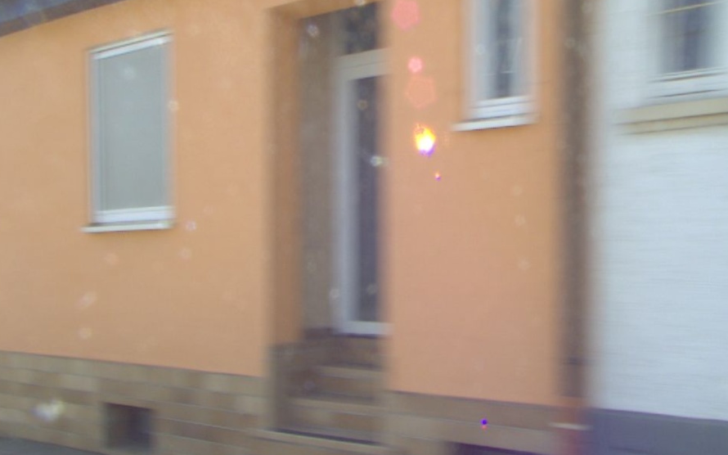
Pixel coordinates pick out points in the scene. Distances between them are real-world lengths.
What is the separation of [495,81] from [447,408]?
6.05ft

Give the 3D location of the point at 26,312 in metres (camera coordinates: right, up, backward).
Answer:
(-3.00, -0.75, -7.58)

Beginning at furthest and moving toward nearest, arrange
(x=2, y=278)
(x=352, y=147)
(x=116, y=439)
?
(x=2, y=278)
(x=116, y=439)
(x=352, y=147)

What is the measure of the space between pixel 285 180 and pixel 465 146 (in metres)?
1.58

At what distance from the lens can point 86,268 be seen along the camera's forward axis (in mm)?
6999

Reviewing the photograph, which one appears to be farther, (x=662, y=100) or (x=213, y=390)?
(x=213, y=390)

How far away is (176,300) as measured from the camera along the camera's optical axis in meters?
6.27

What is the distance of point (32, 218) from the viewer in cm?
756

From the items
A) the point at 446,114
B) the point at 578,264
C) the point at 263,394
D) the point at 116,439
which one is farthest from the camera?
the point at 116,439

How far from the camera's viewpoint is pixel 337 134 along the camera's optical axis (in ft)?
20.9

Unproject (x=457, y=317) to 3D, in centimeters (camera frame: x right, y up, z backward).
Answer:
(55, -51, -466)

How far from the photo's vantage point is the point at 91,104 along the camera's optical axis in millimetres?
7043

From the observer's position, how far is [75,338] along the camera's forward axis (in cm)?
708

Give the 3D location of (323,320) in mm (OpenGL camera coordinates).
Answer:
(-300, -684, -6181)

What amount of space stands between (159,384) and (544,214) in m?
3.45

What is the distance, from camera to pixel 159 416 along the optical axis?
6269mm

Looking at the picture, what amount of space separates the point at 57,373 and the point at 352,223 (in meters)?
2.98

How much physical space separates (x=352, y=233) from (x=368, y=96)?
3.49 feet

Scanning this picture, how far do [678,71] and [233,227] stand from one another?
323cm

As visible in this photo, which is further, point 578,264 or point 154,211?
point 154,211

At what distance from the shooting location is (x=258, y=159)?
18.8ft

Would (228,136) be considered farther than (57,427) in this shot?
No

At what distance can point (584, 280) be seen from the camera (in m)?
4.15
